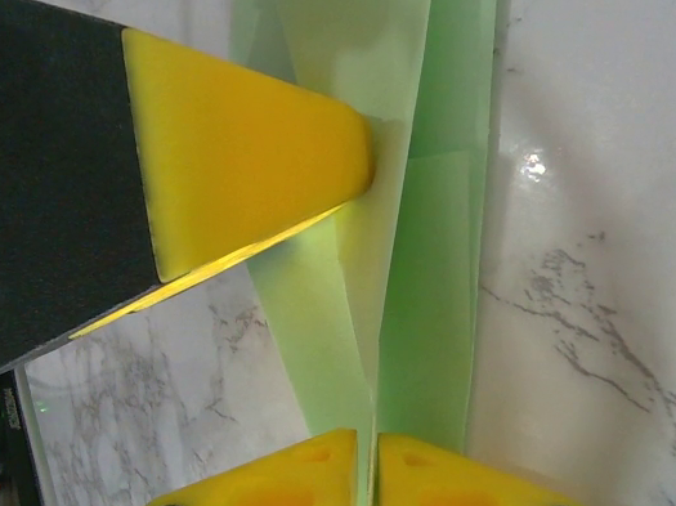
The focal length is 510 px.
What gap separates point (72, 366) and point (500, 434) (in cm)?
26.3

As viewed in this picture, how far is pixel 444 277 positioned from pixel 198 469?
117mm

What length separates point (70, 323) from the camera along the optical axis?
0.076 meters

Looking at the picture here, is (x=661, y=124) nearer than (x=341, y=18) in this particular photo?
Yes

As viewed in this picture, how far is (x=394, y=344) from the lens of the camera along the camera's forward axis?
0.098 metres

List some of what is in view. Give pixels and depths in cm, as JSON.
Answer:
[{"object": "folded paper", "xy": [439, 271], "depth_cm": 9.1}]

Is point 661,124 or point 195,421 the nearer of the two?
point 661,124

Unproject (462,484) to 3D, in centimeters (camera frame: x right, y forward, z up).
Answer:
(1.7, 6.9, -3.2)

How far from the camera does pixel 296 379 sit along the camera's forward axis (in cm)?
12.4

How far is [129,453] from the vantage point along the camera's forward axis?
21.0cm

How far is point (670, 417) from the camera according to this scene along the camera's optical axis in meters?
0.063

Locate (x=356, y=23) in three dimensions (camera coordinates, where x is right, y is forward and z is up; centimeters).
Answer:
(0.4, 10.7, 4.8)

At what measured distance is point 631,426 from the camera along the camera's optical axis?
2.62 inches

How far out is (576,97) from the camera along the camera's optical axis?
0.246ft

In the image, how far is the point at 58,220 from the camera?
0.242 ft

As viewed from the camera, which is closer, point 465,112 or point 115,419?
point 465,112

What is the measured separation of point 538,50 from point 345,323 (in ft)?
0.210

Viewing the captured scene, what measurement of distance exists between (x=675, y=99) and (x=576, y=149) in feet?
0.046
